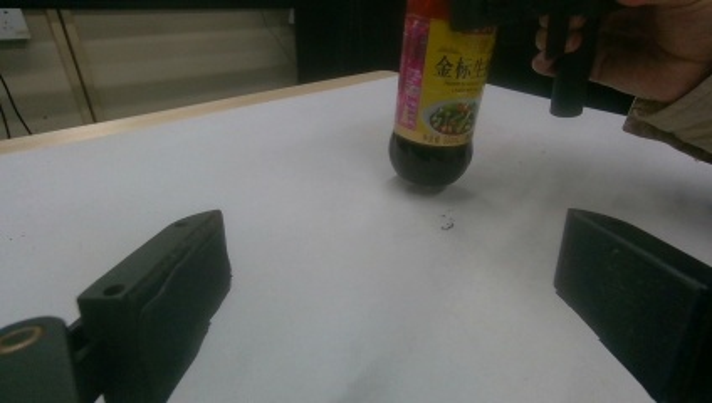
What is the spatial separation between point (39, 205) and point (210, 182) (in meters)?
0.12

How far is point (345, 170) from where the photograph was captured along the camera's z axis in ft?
1.08

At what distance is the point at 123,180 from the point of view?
0.29 metres

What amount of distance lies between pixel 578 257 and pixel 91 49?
155.4 cm

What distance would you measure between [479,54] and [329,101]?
0.29 metres

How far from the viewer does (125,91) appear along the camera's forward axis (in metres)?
1.33

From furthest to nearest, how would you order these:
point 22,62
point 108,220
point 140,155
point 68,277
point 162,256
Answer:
point 22,62
point 140,155
point 108,220
point 68,277
point 162,256

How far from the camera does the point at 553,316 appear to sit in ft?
0.65

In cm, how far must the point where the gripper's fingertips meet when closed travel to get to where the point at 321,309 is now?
9.8

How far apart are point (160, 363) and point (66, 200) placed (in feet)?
0.88

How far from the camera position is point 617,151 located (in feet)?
1.34

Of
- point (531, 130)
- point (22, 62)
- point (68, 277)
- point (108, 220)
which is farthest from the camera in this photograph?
point (22, 62)

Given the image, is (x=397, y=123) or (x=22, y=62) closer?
(x=397, y=123)

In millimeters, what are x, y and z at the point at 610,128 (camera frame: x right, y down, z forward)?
(332, -96, 472)

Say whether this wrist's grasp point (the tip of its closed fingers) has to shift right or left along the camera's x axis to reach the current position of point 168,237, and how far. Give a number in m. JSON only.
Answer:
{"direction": "left", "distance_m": 0.048}

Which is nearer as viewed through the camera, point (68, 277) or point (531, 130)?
point (68, 277)

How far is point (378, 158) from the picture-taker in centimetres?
35.3

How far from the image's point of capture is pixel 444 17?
0.22 m

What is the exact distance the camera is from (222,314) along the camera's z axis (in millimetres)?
187

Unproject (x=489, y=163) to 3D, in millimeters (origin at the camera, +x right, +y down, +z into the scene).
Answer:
(131, -38, 359)

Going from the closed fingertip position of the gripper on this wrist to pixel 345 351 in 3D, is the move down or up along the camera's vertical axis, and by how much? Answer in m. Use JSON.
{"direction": "down", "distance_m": 0.064}

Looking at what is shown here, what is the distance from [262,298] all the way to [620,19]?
310 mm

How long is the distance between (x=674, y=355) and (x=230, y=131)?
0.38 meters

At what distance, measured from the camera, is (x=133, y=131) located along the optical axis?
36.6 centimetres

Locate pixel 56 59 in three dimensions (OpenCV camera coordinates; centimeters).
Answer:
(-95.7, -45.4, 115.3)

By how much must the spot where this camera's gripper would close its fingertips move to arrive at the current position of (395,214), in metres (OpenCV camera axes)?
(0.020, 0.002, 0.161)

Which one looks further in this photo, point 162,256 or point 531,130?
point 531,130
